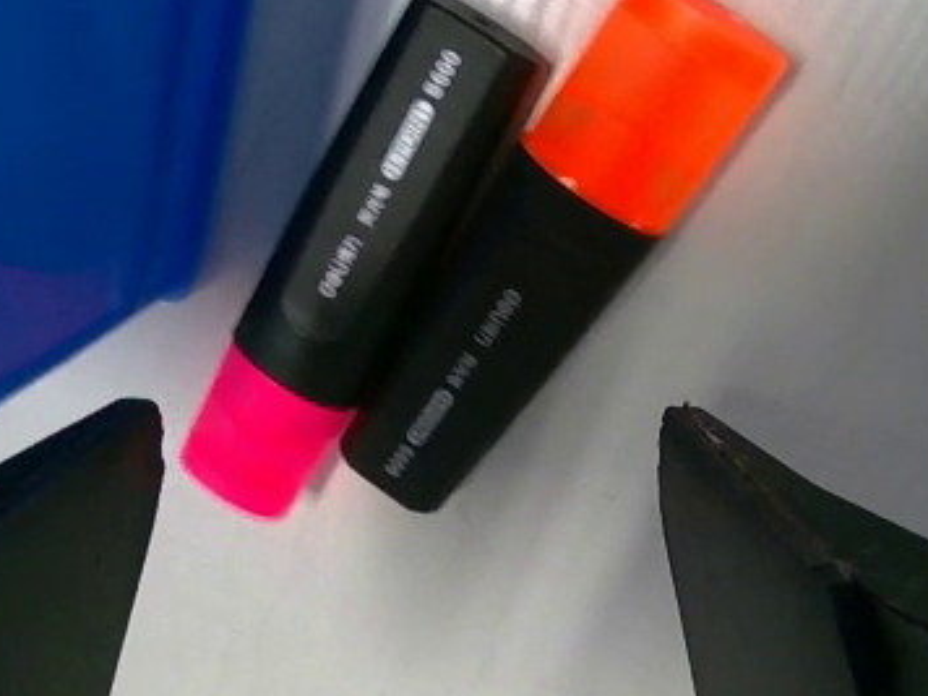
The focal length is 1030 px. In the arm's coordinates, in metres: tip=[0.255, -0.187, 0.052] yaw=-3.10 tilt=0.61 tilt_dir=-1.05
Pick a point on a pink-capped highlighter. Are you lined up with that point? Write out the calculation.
Pink-capped highlighter: at (452, 87)
Where the gripper would land if it went straight down: (464, 355)
Error right in the picture ≈ -0.003 m
Error up in the picture ≈ 0.044 m
Picture right, in the arm's axes = (cos(yaw), sin(yaw)) = (cos(-3.10), sin(-3.10)) = (-0.999, -0.042)
Picture up, in the arm's axes = (-sin(yaw), cos(yaw)) = (0.042, -0.999)
Move = error right × picture right + error up × picture up = -0.003 × (-0.999, -0.042) + 0.044 × (0.042, -0.999) = (0.005, -0.044) m
Goal = tip + move = (0.255, -0.187) + (0.005, -0.044) = (0.260, -0.231) m
Distance to move = √(0.005² + (-0.044)²) = 0.044 m
Lined up (within 0.02 m)? 0.044 ≥ 0.02, so no
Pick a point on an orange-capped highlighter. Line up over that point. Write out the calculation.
Orange-capped highlighter: at (673, 79)
Where the gripper would land if it went straight down: (464, 355)
Error right in the picture ≈ 0.032 m
Error up in the picture ≈ 0.048 m
Picture right, in the arm's axes = (cos(yaw), sin(yaw)) = (cos(-3.10), sin(-3.10)) = (-0.999, -0.042)
Picture up, in the arm's axes = (-sin(yaw), cos(yaw)) = (0.042, -0.999)
Move = error right × picture right + error up × picture up = 0.032 × (-0.999, -0.042) + 0.048 × (0.042, -0.999) = (-0.030, -0.049) m
Goal = tip + move = (0.255, -0.187) + (-0.030, -0.049) = (0.225, -0.236) m
Distance to move = √((-0.030)² + (-0.049)²) = 0.057 m
Lined up already (within 0.02 m)? 0.057 ≥ 0.02, so no
